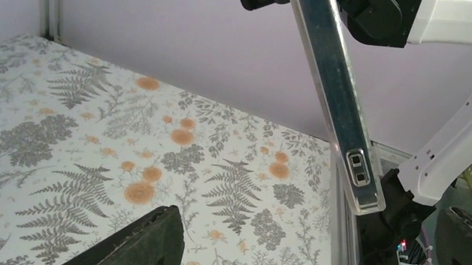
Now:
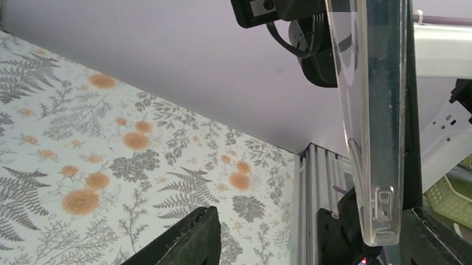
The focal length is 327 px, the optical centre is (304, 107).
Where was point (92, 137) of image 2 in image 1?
[143, 135]
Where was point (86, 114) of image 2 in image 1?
[137, 114]
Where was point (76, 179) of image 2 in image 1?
[133, 172]
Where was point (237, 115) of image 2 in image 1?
[272, 108]
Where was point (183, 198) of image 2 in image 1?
[228, 187]
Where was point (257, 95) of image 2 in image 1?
[290, 88]
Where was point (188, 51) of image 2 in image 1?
[223, 50]
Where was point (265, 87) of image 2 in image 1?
[298, 79]
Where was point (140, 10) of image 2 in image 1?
[176, 14]
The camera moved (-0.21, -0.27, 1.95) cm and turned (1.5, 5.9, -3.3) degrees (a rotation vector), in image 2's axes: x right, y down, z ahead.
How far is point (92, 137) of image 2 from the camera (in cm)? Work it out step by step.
Match in image 1: (143, 135)
Lens distortion: small
With the camera's turn undone = (143, 135) rotated by (-1.5, -5.9, 3.3) degrees = (97, 135)
Disparity in x = 97 − 92 = 5 px, too small to triangulate
Depth by eye ≈ 52.8 cm
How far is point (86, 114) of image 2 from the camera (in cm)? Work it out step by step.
Match in image 1: (137, 114)
Lens distortion: small
With the camera's turn undone = (137, 114) rotated by (-1.5, -5.9, 3.3) degrees = (92, 112)
Disparity in x = 92 − 86 = 6 px, too small to triangulate
Depth by eye ≈ 55.9 cm
